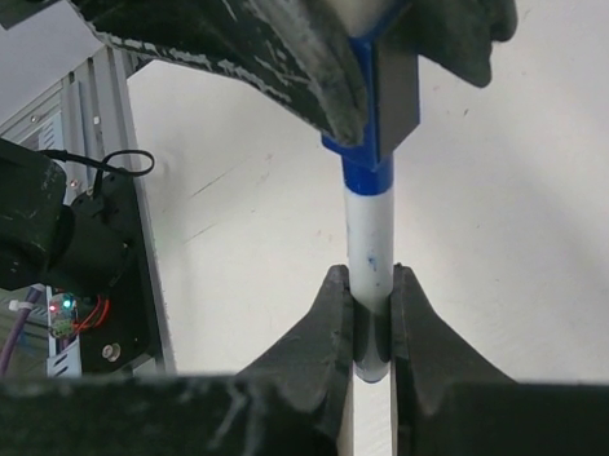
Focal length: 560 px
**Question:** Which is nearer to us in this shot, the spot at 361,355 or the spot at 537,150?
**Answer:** The spot at 361,355

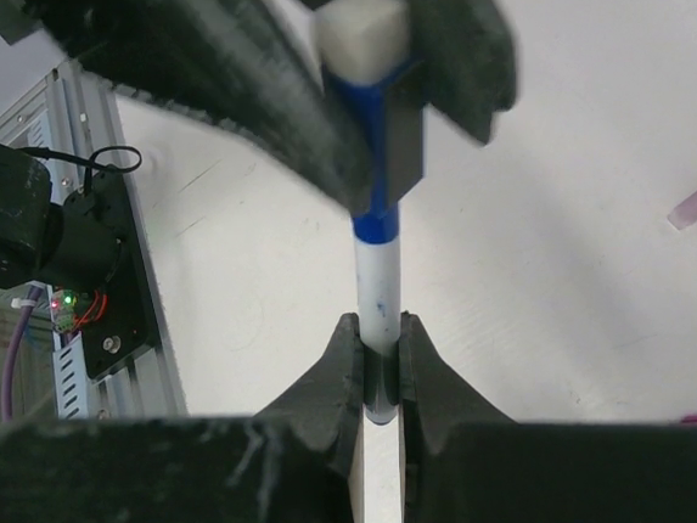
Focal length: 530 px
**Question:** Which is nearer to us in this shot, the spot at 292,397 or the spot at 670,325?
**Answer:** The spot at 292,397

